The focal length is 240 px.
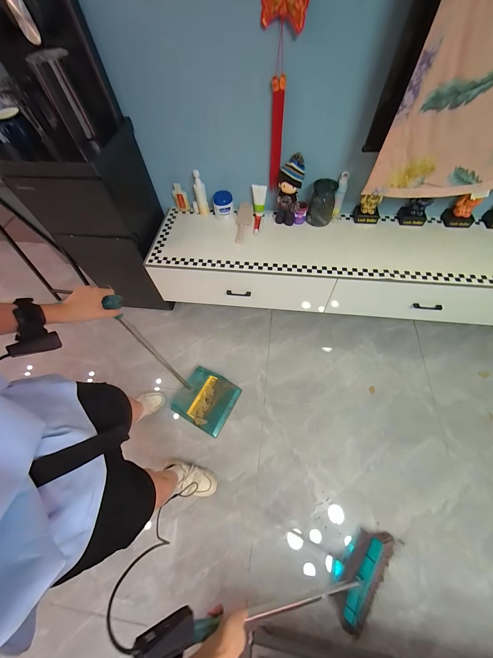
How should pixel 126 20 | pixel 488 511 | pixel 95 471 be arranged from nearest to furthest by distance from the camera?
pixel 95 471 < pixel 126 20 < pixel 488 511

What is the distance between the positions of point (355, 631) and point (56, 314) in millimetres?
1265

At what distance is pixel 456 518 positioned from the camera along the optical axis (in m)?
0.936

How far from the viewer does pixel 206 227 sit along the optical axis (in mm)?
1150

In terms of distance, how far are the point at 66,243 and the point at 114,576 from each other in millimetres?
1321

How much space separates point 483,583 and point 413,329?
101.9cm

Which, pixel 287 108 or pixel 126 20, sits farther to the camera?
pixel 287 108

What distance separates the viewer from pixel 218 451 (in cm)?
112.6

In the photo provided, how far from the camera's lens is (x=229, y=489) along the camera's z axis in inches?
39.15

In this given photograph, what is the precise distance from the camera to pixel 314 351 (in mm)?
1242

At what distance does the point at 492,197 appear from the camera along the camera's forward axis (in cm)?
101.6

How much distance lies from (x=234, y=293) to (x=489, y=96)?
3.124ft

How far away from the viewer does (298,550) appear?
87.8 centimetres

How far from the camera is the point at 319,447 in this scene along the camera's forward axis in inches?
40.99

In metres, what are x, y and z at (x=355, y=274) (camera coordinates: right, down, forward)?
(0.434, -0.217, 0.950)

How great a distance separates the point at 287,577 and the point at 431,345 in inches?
47.65

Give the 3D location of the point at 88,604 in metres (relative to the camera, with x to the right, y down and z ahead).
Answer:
(-0.561, 0.978, 0.847)

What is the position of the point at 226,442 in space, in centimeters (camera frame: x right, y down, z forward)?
(-9.5, 53.5, 112.7)

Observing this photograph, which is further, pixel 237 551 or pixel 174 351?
pixel 174 351

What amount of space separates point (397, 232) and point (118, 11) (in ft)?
3.852

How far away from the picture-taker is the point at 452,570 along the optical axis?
0.853 metres

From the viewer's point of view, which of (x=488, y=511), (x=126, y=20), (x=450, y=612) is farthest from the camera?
(x=488, y=511)
